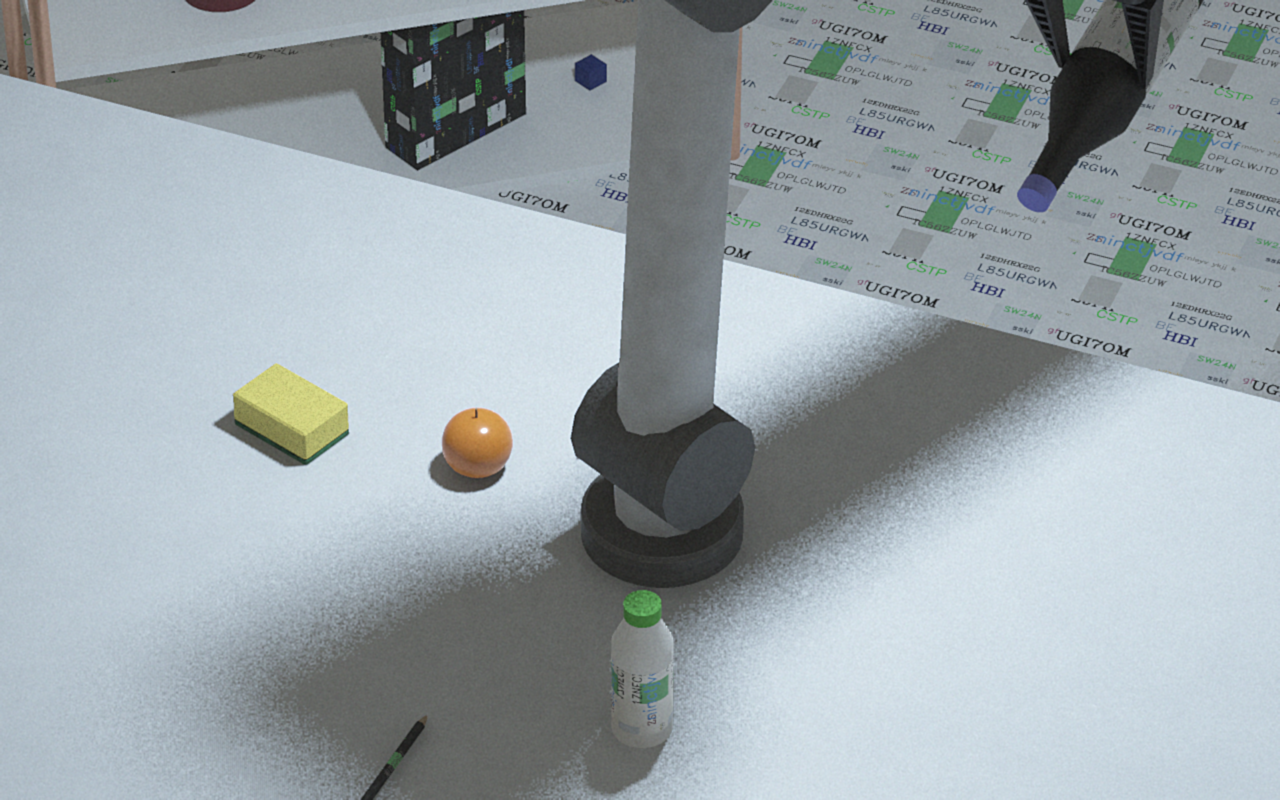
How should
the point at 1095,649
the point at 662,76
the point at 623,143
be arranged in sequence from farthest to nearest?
the point at 623,143 > the point at 1095,649 > the point at 662,76

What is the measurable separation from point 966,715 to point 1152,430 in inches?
15.70

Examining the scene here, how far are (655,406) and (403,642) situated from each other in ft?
0.95

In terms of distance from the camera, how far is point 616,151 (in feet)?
17.19

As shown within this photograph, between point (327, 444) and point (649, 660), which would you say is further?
point (327, 444)

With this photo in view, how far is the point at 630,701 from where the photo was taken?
360.4 cm

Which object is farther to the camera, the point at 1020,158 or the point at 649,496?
the point at 1020,158

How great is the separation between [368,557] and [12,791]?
1.272ft

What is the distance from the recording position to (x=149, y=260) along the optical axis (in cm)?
411.4

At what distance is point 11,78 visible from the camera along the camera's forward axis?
432.7 cm

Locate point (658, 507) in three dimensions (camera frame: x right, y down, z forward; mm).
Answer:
(15, 89, 3713)

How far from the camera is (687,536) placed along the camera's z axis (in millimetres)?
3777

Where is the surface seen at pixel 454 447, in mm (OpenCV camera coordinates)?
(-159, 41, 3854)

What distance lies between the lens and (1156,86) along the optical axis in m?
5.37

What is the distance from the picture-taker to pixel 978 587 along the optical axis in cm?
378.1

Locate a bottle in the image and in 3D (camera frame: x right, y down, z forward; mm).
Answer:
[642, 673], at (2, 217, 3581)

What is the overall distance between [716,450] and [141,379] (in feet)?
1.88

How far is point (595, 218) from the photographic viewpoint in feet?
16.97
